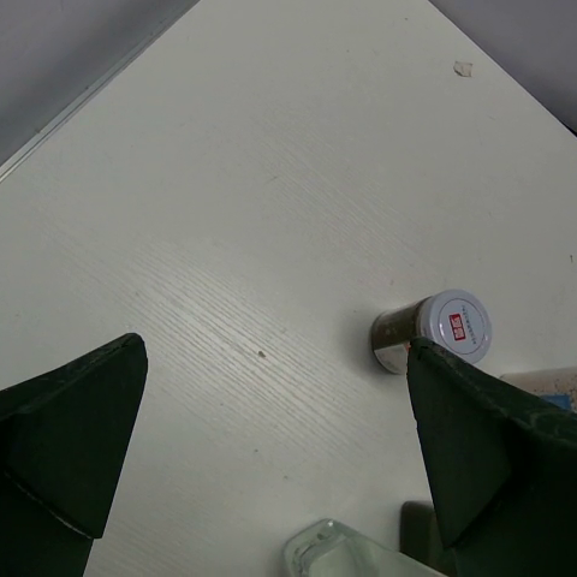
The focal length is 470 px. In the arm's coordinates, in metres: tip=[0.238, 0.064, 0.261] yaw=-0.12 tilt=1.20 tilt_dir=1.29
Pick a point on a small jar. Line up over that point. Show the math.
Small jar: at (451, 317)
Where the gripper would land: (169, 396)
Gap right in the image: about 0.199 m
Gap up in the image: about 0.060 m
Image right, in the arm's axes = (cos(yaw), sin(yaw)) = (cos(-0.12), sin(-0.12)) = (0.993, -0.120)
Image up, in the arm's axes = (-sin(yaw), cos(yaw)) = (0.120, 0.993)
Move = gap right * image right + gap up * image up = 0.199 * (0.993, -0.120) + 0.060 * (0.120, 0.993) = (0.205, 0.036) m
Goal = tip + move = (0.238, 0.064) + (0.205, 0.036) = (0.443, 0.100) m
Distance to move = sqrt(0.205^2 + 0.036^2) = 0.208 m
Lined up already (within 0.02 m)? 0.208 >= 0.02, so no
